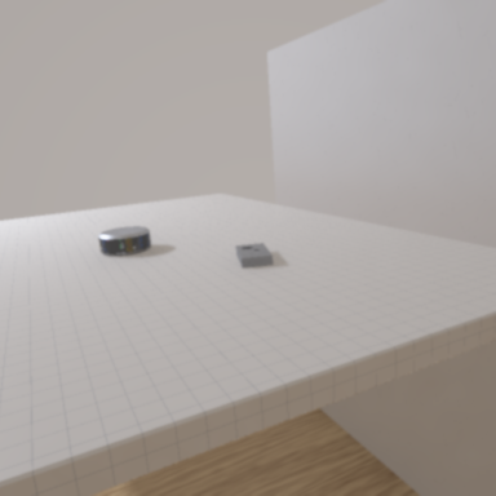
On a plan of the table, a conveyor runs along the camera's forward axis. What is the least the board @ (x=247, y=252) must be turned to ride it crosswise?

83°

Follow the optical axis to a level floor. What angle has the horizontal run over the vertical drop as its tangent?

76°

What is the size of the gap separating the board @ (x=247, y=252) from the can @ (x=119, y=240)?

166 mm

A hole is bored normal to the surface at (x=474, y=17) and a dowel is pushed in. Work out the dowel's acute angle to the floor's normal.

90°

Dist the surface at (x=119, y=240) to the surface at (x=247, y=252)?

226 mm

